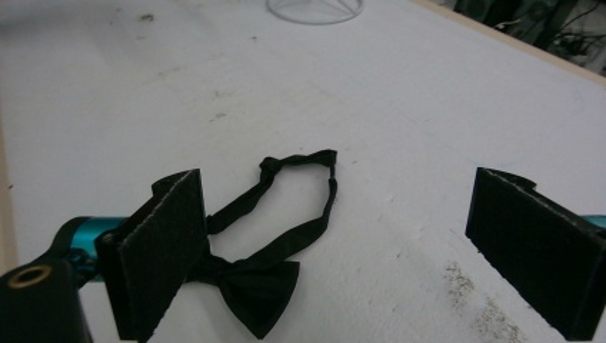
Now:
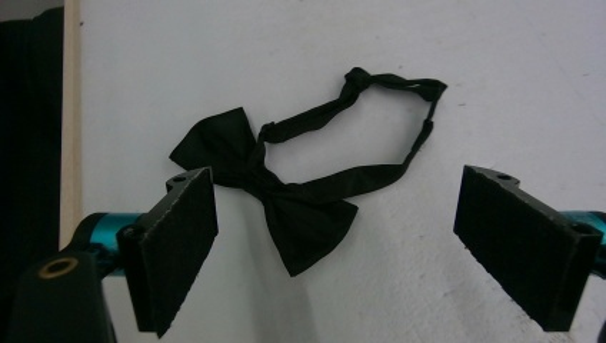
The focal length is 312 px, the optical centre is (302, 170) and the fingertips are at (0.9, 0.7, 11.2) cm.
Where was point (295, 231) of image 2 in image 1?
[251, 298]
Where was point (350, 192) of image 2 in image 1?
[289, 251]
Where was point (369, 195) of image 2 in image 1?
[306, 249]
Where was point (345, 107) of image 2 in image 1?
[266, 189]
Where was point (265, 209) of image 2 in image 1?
[220, 290]
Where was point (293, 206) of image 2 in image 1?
[244, 278]
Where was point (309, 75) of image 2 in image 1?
[230, 173]
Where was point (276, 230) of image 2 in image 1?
[235, 305]
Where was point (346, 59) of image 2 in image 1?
[257, 154]
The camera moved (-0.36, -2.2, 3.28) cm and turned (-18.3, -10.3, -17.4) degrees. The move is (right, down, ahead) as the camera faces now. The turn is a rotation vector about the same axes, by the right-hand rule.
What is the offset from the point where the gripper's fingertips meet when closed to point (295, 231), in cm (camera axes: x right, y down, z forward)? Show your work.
In image 1: (251, 298)
Lens distortion: small
With the camera's turn undone = (251, 298) rotated by (18.3, 10.3, 17.4) degrees = (290, 181)
Disparity in y = 181 − 231 = -50 px
Pixels from centre = 181 − 170 = 11 px
Depth = (focal length × move down − pixels from centre × move ahead) / disparity = (312 × (-2.2) − 11 × 3.28) / (-50) = (-686.4 − 36.08) / (-50) = -722.48 / (-50) = 14.4 cm
Right of the camera = (x − centre x) × depth / focal length = (295 − 302) × 14.4 / 312 = -0.3 cm
Down from the camera = (y − centre y) × depth / focal length = (231 − 170) × 14.4 / 312 = 2.8 cm
From the fingertips = (right, down, depth) − fingertips = (-0.3, 2.8, 14.4) − (0.9, 0.7, 11.2) = (-1.2, 2.1, 3.2) cm
Between the fingers? no
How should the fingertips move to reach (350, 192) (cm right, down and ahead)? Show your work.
In image 1: (289, 251)
Lens distortion: small
With the camera's turn undone = (289, 251) rotated by (18.3, 10.3, 17.4) degrees = (336, 152)
Disparity in y = 152 − 192 = -40 px
Pixels from centre = 152 − 170 = -18 px
Depth = (focal length × move down − pixels from centre × move ahead) / disparity = (312 × (-2.2) − (-18) × 3.28) / (-40) = (-686.4 − (-59.04)) / (-40) = -627.36 / (-40) = 15.7 cm
Right of the camera = (x − centre x) × depth / focal length = (350 − 302) × 15.7 / 312 = 2.4 cm
Down from the camera = (y − centre y) × depth / focal length = (192 − 170) × 15.7 / 312 = 1.1 cm
From the fingertips = (right, down, depth) − fingertips = (2.4, 1.1, 15.7) − (0.9, 0.7, 11.2) = (1.5, 0.4, 4.5) cm
Between the fingers? no
